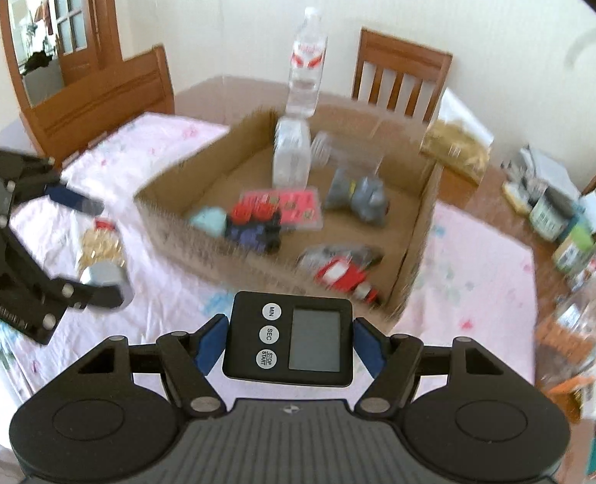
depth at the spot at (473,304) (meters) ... 0.275
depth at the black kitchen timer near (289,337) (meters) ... 0.115
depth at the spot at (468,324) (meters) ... 0.258
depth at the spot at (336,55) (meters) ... 1.076
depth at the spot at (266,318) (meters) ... 0.120
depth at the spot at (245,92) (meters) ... 0.599
